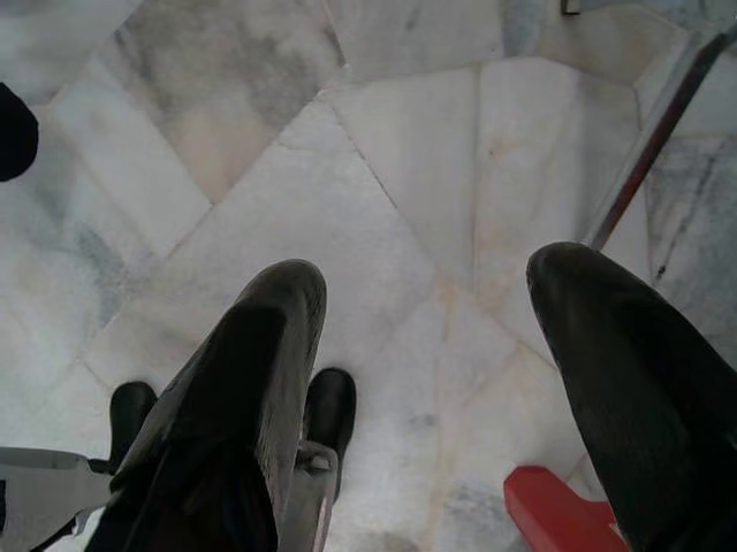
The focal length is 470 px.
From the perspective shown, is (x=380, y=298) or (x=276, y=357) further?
(x=380, y=298)

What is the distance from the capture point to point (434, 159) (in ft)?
2.193

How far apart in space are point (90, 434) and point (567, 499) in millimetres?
641

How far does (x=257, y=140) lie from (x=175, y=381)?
0.652 meters

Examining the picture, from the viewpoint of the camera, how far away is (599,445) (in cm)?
7.5

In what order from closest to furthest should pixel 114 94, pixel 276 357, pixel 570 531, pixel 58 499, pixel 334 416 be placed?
pixel 276 357 → pixel 58 499 → pixel 570 531 → pixel 334 416 → pixel 114 94

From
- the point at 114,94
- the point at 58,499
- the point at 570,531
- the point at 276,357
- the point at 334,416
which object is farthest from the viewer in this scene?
the point at 114,94

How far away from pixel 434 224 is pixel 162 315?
1.347ft

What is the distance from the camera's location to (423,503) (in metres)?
0.640

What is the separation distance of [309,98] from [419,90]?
0.163m

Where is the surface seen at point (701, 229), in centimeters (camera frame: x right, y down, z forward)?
(47.7, -6.2, 65.7)

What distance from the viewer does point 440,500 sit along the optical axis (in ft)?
2.098

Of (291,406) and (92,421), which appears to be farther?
(92,421)

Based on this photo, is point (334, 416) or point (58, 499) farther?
point (334, 416)

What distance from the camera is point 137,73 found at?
0.687 m

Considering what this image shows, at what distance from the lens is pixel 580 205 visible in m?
0.661

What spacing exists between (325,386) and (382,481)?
0.518 feet

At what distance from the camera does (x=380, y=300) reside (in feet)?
2.150

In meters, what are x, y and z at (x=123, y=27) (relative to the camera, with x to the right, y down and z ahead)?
(-0.374, -0.374, 0.694)

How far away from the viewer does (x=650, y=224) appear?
2.160 ft

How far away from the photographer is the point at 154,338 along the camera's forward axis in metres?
0.654

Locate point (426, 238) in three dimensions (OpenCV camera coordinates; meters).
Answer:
(0.082, -0.048, 0.660)

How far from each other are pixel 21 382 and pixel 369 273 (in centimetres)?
52.1
